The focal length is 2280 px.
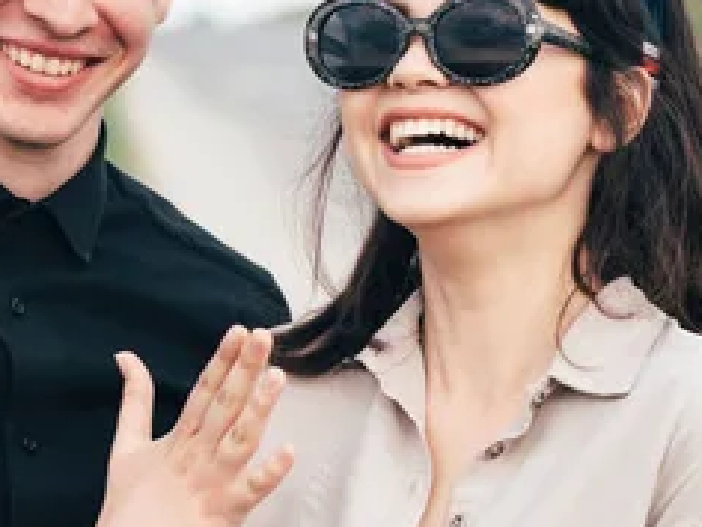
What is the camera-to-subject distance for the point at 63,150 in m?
2.88

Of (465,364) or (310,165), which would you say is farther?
(310,165)

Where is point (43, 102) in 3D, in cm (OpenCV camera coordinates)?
(-38, -20, 281)

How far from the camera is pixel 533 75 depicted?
2.59 metres

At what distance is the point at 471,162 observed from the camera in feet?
8.51

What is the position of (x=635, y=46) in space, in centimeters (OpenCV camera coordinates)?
(33, -25, 266)

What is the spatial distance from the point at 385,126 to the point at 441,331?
10.1 inches

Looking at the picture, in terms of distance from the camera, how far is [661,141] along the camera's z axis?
2.79m

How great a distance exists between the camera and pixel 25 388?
2735 millimetres

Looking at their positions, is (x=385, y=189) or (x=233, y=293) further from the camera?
(x=233, y=293)

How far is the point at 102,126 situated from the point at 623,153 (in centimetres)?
72

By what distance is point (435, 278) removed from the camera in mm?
2732

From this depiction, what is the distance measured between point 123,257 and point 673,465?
864 mm

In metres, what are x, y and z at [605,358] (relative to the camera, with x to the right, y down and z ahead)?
(0.28, 0.11, 2.54)

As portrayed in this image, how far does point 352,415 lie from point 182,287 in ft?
1.28

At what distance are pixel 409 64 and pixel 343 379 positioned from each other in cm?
41

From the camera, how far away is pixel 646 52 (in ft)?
8.80

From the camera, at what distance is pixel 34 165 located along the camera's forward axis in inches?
112

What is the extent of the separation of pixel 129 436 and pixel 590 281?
0.57m

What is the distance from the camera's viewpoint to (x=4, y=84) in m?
2.81

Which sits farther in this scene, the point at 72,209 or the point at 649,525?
the point at 72,209
